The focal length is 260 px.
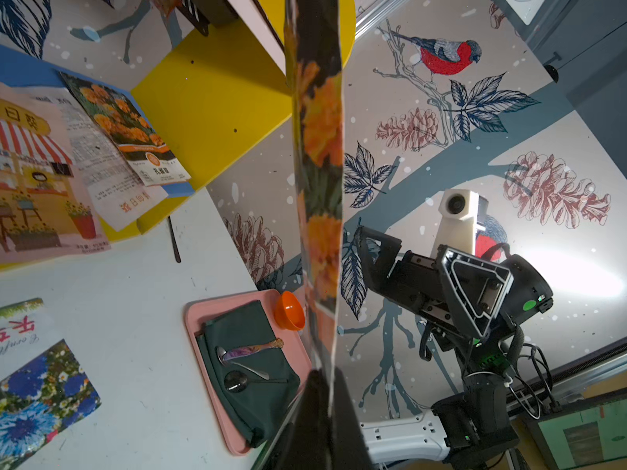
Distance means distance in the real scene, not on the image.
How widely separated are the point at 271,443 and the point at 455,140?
803 mm

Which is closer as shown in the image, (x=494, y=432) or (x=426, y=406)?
(x=494, y=432)

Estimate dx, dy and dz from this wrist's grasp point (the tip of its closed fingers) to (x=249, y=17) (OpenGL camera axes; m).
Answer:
(-0.055, 0.209, -0.111)

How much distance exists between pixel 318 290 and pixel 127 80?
2.429 feet

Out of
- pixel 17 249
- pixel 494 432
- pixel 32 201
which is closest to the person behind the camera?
pixel 17 249

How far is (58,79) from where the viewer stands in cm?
36.0

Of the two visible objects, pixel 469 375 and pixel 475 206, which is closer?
pixel 475 206

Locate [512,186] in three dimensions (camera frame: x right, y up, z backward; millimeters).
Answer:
(517, 119, -658)

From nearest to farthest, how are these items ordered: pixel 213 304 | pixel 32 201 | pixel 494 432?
1. pixel 32 201
2. pixel 494 432
3. pixel 213 304

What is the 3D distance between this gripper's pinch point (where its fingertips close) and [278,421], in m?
0.563

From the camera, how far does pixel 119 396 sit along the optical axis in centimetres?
36.9

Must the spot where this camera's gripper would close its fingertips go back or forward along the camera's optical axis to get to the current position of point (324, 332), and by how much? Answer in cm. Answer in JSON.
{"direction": "back", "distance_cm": 2.2}

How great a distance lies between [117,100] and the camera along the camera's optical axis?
0.438 metres

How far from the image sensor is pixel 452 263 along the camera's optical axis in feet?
0.665

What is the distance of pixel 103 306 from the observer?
0.411m

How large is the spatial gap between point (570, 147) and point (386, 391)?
2.535 feet

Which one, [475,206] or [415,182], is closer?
[475,206]

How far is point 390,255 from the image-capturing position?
31.1 cm

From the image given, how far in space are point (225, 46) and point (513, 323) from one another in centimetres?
55.5

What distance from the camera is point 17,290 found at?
1.113 feet

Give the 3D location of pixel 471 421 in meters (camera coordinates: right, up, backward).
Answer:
(0.277, -0.305, -0.455)

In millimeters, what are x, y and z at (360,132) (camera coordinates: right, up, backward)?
(141, 283, -770)

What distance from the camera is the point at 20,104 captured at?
279 millimetres

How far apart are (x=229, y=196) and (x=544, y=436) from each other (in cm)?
100.9

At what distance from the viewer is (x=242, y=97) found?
0.451m

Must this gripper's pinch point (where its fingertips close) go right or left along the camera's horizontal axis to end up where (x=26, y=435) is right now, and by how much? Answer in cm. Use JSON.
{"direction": "left", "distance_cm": 29.3}

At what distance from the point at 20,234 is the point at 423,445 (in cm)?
60.7
